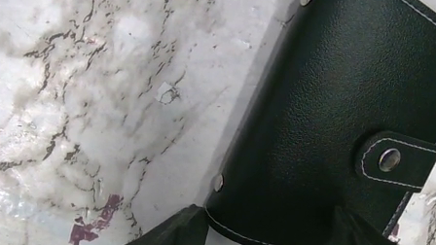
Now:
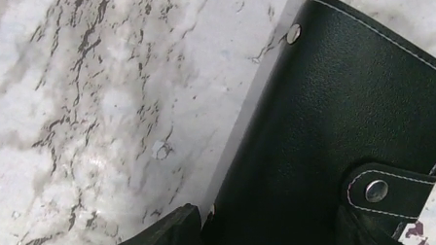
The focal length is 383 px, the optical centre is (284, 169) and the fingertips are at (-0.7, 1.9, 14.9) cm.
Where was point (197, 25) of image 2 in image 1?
out of view
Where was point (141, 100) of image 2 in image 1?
[159, 35]
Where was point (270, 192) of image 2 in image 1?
[277, 159]
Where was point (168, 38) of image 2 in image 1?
out of view
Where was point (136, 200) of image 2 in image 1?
[127, 142]
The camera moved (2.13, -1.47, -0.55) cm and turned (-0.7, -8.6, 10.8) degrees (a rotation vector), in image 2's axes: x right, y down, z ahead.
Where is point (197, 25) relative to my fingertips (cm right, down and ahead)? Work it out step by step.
Match in image 1: out of view, so can't triangulate
Depth by eye ≈ 13.5 cm
Right of the camera = (x - centre x) × depth / focal length = (197 - 284) × 13.5 / 383 = -3.1 cm
Down from the camera = (y - centre y) × depth / focal length = (25 - 169) × 13.5 / 383 = -5.1 cm
Offset = (right, down, depth) - fingertips = (-3.1, -5.1, 13.5) - (-0.7, 1.9, 14.9) = (-2.4, -7.0, -1.4) cm
Between the fingers? no
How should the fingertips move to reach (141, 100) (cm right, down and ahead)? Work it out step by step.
Match in image 1: (159, 35)
Lens distortion: small
Corrected for the turn = (159, 35) rotated by (0.7, 8.6, -10.8) degrees = (197, 55)
Parallax in x = 197 - 141 = 56 px
Pixels from centre = 197 - 284 = -87 px
Depth = (focal length × move right - pixels from centre × move ahead) / parallax = (383 × 2.13 - (-87) × (-0.55)) / 56 = (815.79 - 47.85) / 56 = 767.94 / 56 = 13.7 cm
Right of the camera = (x - centre x) × depth / focal length = (141 - 284) × 13.7 / 383 = -5.1 cm
Down from the camera = (y - centre y) × depth / focal length = (100 - 169) × 13.7 / 383 = -2.5 cm
Offset = (right, down, depth) - fingertips = (-5.1, -2.5, 13.7) - (-0.7, 1.9, 14.9) = (-4.4, -4.4, -1.2) cm
Between the fingers? no
